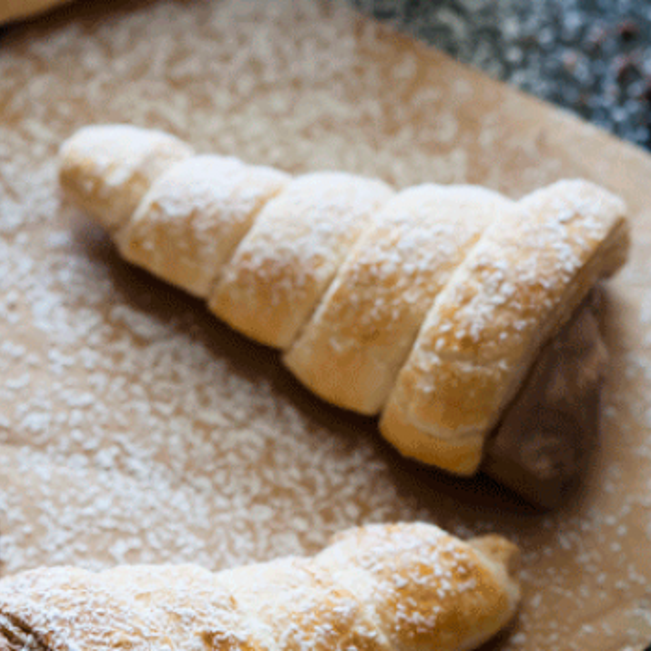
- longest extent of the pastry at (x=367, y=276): 10.5 cm
